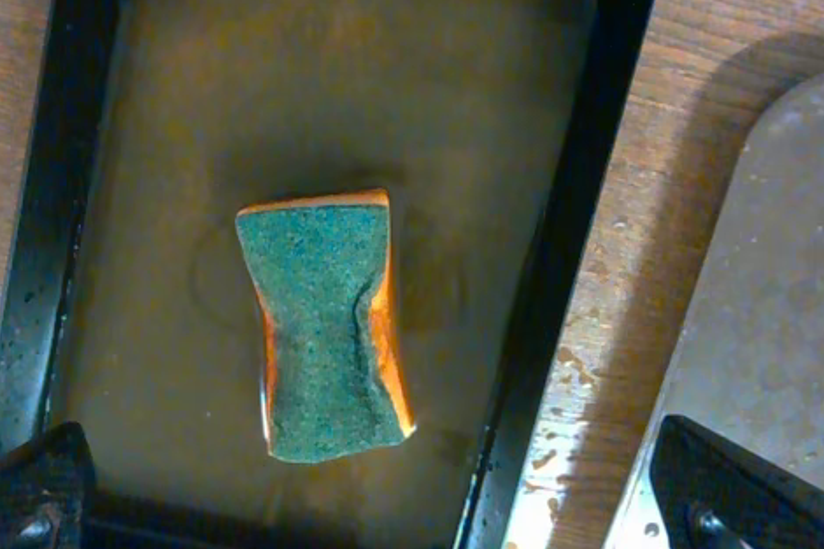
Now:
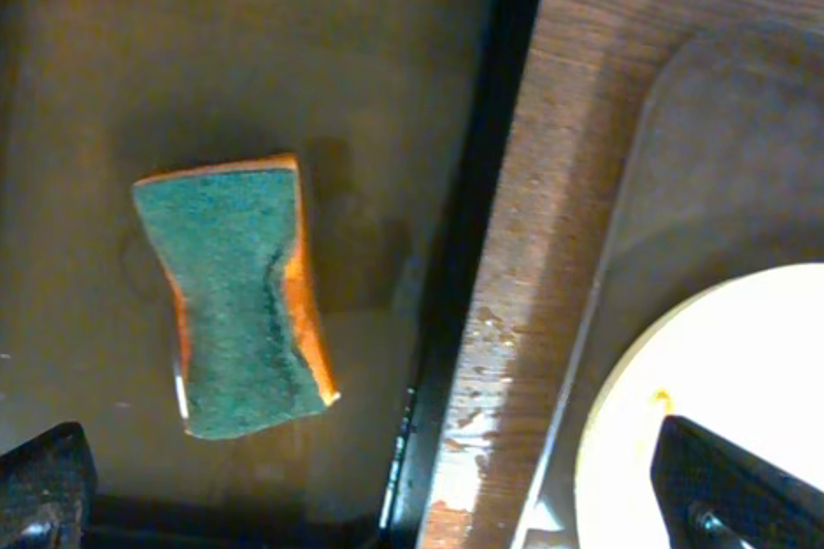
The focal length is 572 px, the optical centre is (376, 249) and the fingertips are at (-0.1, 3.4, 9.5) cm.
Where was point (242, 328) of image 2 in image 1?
[329, 357]
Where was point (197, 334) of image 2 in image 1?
[286, 359]
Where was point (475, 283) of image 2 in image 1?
[563, 322]
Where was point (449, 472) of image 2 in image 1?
[522, 514]
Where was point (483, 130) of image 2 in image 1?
[573, 170]
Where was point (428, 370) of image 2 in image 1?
[506, 409]
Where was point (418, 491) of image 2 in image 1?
[492, 531]
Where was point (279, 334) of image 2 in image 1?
[363, 364]
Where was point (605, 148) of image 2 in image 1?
[696, 192]
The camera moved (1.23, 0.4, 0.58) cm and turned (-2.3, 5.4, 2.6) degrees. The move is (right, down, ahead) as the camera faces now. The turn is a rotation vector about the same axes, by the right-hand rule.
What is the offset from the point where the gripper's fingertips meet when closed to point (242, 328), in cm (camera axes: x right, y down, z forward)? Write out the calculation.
In image 1: (329, 357)
Lens distortion: small
With the camera's turn undone = (329, 357) rotated by (2.3, -5.4, -2.6) degrees = (279, 338)
Disparity in x = 279 - 242 = 37 px
Pixels from centre = 279 - 376 = -97 px
Depth = (focal length * move right - pixels from centre * move ahead) / disparity = (572 * 1.23 - (-97) * 0.58) / 37 = (703.56 - (-56.26)) / 37 = 759.82 / 37 = 20.5 cm
Right of the camera = (x - centre x) * depth / focal length = (242 - 376) * 20.5 / 572 = -4.8 cm
Down from the camera = (y - centre y) * depth / focal length = (328 - 249) * 20.5 / 572 = 2.8 cm
From the fingertips = (right, down, depth) - fingertips = (-4.8, 2.8, 20.5) - (-0.1, 3.4, 9.5) = (-4.7, -0.6, 11.0) cm
Is that point where the fingertips would close? no
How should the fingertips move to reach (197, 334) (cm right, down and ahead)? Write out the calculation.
In image 1: (286, 359)
Lens distortion: small
With the camera's turn undone = (286, 359) rotated by (2.3, -5.4, -2.6) degrees = (235, 342)
Disparity in x = 235 - 197 = 38 px
Pixels from centre = 235 - 376 = -141 px
Depth = (focal length * move right - pixels from centre * move ahead) / disparity = (572 * 1.23 - (-141) * 0.58) / 38 = (703.56 - (-81.78)) / 38 = 785.34 / 38 = 20.7 cm
Right of the camera = (x - centre x) * depth / focal length = (197 - 376) * 20.7 / 572 = -6.5 cm
Down from the camera = (y - centre y) * depth / focal length = (334 - 249) * 20.7 / 572 = 3.1 cm
From the fingertips = (right, down, depth) - fingertips = (-6.5, 3.1, 20.7) - (-0.1, 3.4, 9.5) = (-6.4, -0.3, 11.2) cm
Is that point where the fingertips would close? no
